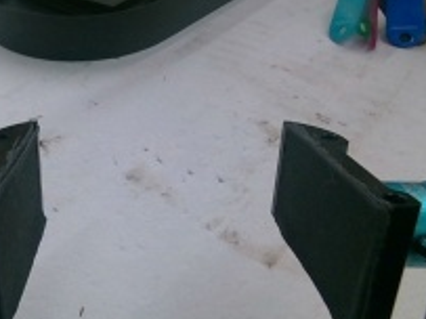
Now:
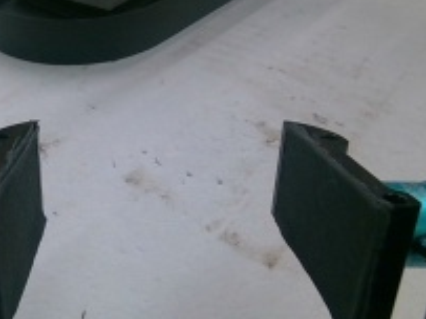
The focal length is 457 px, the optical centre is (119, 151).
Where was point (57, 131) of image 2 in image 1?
[59, 127]
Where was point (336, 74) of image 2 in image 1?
[341, 73]
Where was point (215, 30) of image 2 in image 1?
[219, 28]
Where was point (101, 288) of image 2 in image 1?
[100, 285]
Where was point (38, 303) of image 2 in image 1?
[37, 299]
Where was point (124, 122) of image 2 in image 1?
[126, 119]
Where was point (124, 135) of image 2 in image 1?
[126, 132]
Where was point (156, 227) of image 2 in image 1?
[156, 225]
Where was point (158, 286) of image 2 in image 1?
[157, 284]
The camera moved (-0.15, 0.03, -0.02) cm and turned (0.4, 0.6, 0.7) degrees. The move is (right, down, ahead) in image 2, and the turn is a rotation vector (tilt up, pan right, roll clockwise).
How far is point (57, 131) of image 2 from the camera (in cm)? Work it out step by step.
In image 1: (59, 127)
Lens distortion: small
With the camera's turn undone = (59, 127) rotated by (-0.4, -0.6, -0.7) degrees = (54, 131)
Parallax in x = 54 - 57 = -3 px, too small to triangulate
Estimated depth: about 23.7 cm
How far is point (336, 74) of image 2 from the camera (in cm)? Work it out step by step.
In image 1: (341, 73)
Lens distortion: small
With the camera's turn undone = (341, 73) rotated by (-0.4, -0.6, -0.7) degrees = (334, 74)
Parallax in x = 334 - 336 = -2 px, too small to triangulate
Estimated depth: about 26.9 cm
